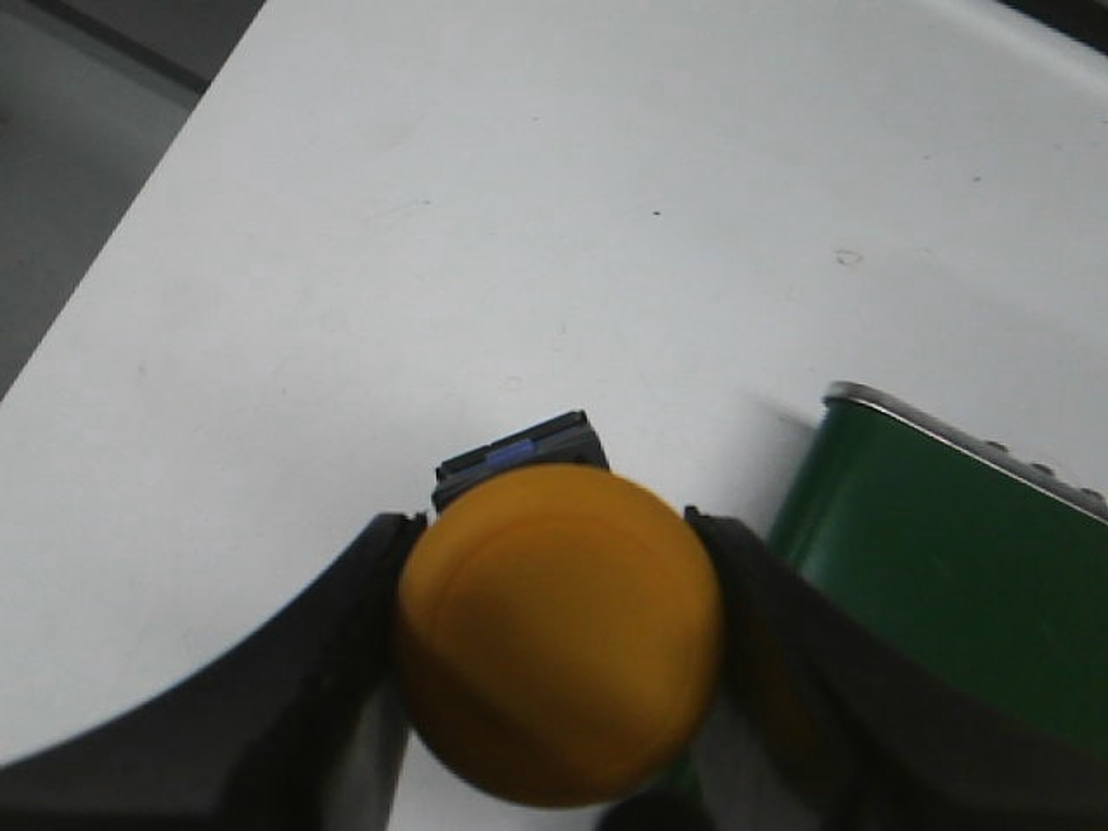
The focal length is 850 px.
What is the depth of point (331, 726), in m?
0.080
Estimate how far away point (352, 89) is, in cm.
31.5
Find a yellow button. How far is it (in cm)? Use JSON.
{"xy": [560, 610], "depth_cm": 10.0}
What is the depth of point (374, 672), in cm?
9.6
